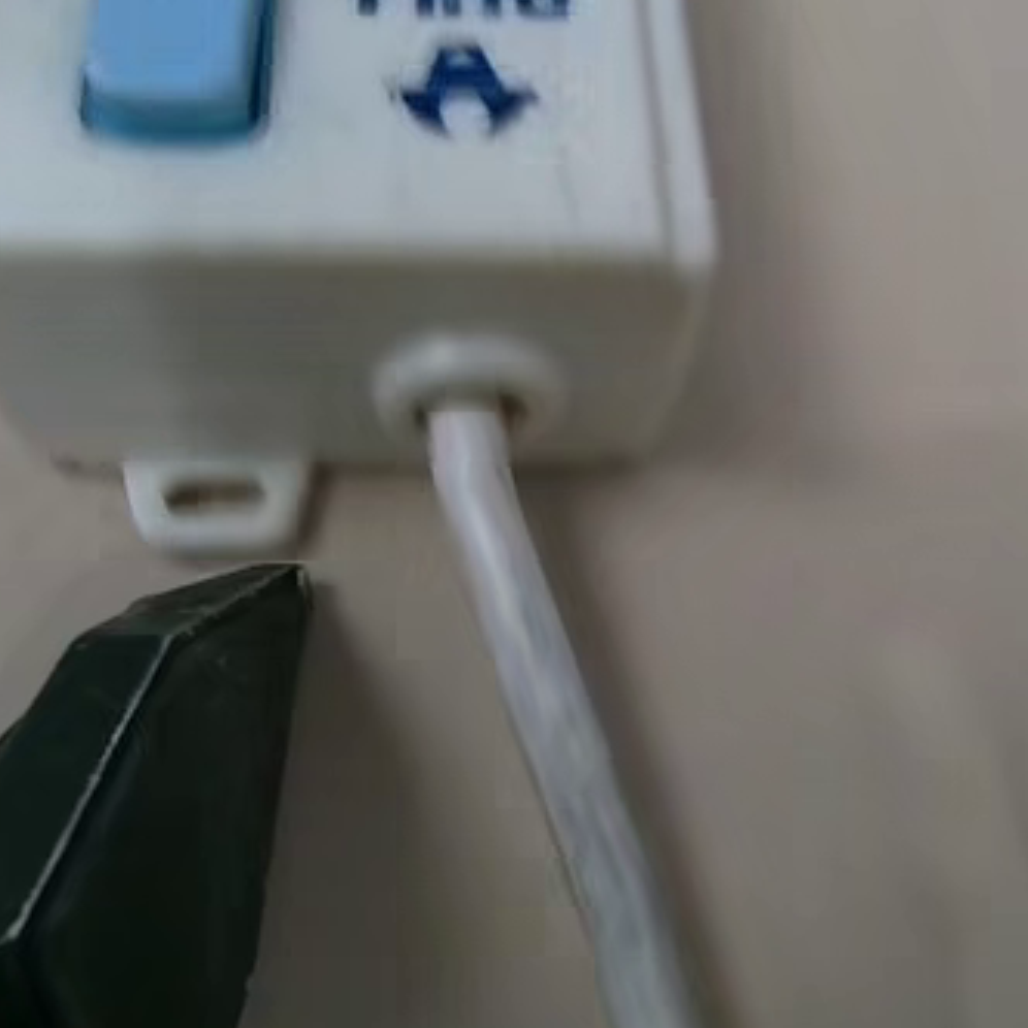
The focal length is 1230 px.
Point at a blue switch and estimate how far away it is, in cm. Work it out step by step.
Position in the image: (178, 29)
Opposite edges: (90, 21), (269, 34)
Apparent size = sqrt((269 - 90)^2 + (34 - 21)^2) = 179 px
Physical size: about 1.3 cm
Distance = focal length * physical size / apparent size = 1230 * 1.3 / 179 = 8.9 cm
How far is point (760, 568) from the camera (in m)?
0.113
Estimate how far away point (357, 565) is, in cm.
10.9
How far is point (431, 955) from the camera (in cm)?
9.6
